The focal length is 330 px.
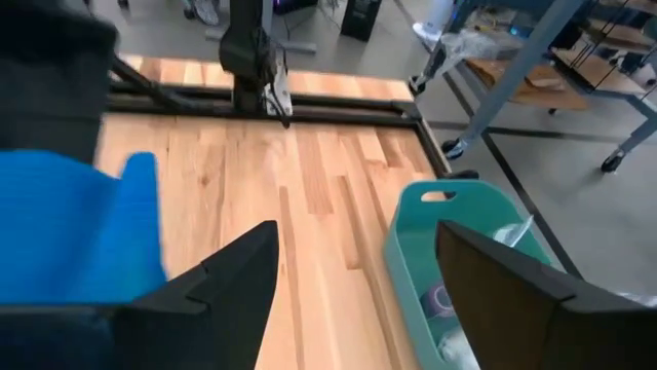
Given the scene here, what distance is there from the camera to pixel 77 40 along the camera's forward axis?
13.6 cm

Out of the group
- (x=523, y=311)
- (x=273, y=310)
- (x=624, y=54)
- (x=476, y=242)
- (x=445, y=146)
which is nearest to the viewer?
(x=523, y=311)

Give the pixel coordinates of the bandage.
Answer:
(439, 300)

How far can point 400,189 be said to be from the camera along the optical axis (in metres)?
0.62

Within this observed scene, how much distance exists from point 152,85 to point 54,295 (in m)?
0.58

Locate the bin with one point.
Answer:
(410, 247)

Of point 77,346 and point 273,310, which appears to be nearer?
point 77,346

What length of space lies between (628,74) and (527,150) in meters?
0.71

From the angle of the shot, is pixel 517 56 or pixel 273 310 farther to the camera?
pixel 517 56

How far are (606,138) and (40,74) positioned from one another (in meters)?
3.10

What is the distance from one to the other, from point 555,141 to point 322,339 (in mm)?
2406

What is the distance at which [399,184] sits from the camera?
632 millimetres

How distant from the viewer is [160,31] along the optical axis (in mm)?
2103

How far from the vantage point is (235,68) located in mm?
556

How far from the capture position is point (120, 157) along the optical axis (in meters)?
0.54

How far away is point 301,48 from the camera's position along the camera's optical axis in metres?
2.23

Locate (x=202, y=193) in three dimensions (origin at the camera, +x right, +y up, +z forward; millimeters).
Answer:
(-197, -15, 525)

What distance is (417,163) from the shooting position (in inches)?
26.70

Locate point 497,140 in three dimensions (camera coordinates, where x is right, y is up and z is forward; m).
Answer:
(1.062, 0.273, 2.070)
